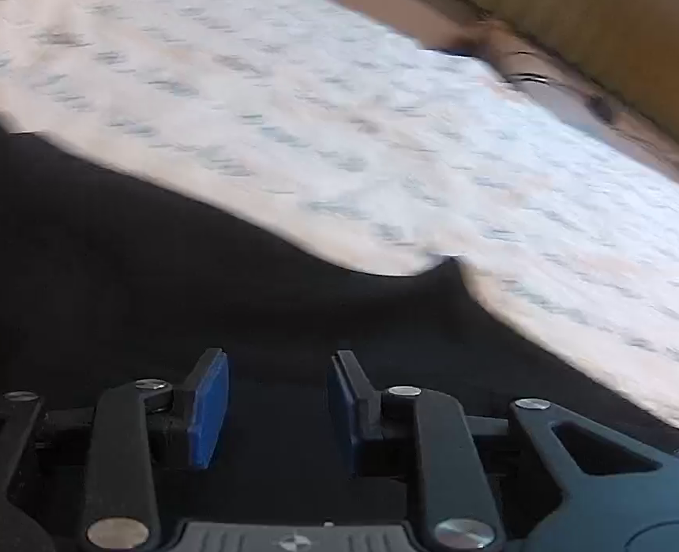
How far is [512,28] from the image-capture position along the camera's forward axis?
1355 millimetres

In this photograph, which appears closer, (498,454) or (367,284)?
(498,454)

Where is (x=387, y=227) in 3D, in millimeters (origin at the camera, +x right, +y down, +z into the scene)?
(29, -29, 356)

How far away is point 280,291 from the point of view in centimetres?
24.3

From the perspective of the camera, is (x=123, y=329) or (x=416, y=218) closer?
(x=123, y=329)

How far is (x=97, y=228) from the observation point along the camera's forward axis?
0.688 feet

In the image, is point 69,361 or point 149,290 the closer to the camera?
point 69,361

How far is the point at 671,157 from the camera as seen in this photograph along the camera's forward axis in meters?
1.36

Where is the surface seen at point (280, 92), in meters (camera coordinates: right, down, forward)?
(-0.042, -0.134, 0.414)

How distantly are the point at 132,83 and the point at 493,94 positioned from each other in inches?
19.11

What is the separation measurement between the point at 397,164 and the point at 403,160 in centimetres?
1.3

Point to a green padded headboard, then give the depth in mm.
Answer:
[617, 12], 1320 mm

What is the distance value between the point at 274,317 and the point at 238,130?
16.0 centimetres

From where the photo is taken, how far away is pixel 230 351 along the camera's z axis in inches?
8.39

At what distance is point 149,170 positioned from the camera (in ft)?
0.93

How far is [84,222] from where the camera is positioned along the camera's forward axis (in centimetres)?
20.7

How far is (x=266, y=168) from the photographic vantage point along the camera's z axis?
1.099 ft

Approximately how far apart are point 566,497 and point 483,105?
0.61 metres
